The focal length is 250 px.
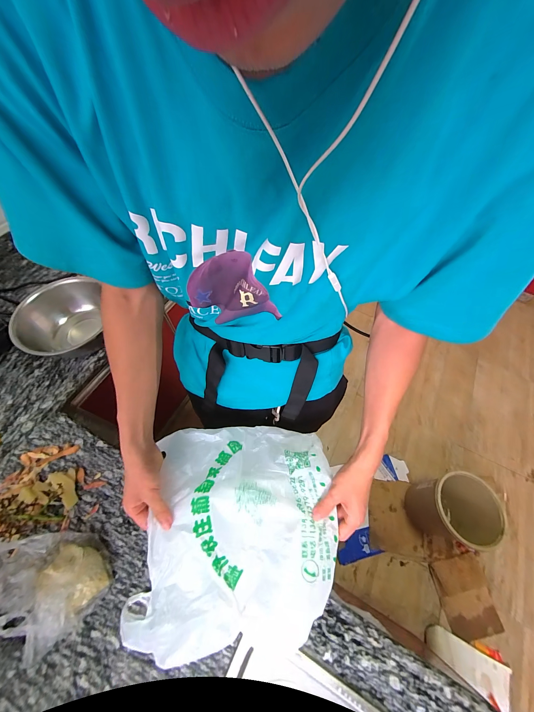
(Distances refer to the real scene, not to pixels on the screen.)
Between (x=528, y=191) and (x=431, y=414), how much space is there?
1.46m

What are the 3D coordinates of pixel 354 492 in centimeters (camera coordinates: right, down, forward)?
(13.4, 20.8, 38.5)

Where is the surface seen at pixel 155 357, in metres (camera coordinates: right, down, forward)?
(-0.168, 0.002, 0.380)

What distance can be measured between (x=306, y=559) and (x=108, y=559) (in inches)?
14.61

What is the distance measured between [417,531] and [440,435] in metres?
0.48

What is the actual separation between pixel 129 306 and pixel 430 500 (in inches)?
56.92

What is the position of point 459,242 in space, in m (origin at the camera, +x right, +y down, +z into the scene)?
(0.165, -0.097, 0.217)

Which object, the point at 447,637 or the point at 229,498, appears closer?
the point at 229,498

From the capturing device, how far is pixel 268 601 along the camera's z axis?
0.37m

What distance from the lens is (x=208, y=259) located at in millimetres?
259

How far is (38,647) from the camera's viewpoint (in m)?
0.39

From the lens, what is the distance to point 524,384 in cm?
146.3

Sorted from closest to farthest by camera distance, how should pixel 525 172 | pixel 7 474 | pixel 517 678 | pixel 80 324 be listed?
pixel 525 172
pixel 7 474
pixel 80 324
pixel 517 678

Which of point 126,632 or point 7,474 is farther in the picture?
point 7,474

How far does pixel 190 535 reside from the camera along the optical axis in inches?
15.09

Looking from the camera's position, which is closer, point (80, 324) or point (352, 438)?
point (80, 324)

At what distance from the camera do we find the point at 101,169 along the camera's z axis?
0.642 feet

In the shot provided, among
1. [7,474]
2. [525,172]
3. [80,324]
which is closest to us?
[525,172]

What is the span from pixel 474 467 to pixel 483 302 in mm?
1401

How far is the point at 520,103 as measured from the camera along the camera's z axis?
143 mm

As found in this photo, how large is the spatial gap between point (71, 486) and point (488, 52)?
774mm

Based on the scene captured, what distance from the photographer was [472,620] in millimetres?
966

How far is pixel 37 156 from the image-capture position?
19.6cm
